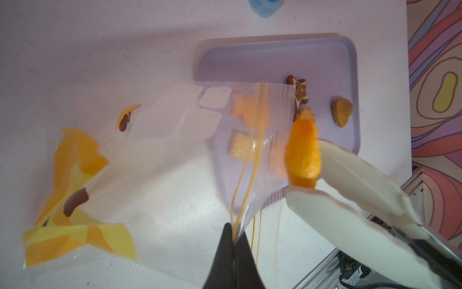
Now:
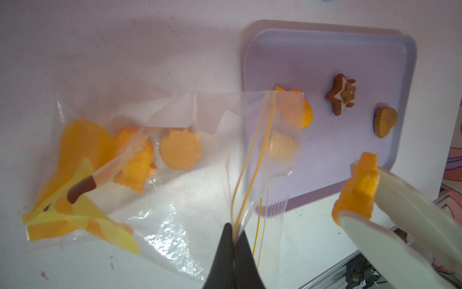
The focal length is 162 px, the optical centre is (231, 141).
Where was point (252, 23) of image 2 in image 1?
[200, 43]
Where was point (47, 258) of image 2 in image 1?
out of view
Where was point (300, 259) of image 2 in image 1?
[289, 256]
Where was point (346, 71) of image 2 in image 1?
[295, 72]
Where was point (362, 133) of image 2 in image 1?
[324, 125]
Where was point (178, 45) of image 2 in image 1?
[134, 69]
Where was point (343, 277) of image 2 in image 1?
[338, 269]
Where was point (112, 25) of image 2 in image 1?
[69, 60]
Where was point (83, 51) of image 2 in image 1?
[43, 85]
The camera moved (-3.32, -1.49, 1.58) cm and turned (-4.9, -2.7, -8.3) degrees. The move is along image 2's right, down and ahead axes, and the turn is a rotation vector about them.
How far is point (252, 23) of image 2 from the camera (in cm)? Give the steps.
Same point in image 1: (200, 43)
Lens distortion: small, but non-square pixels can throw off triangulation
Estimated depth ≈ 17.5 cm
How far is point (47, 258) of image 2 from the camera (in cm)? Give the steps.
Same point in image 1: out of view, so can't triangulate
Estimated depth ≈ 15.8 cm
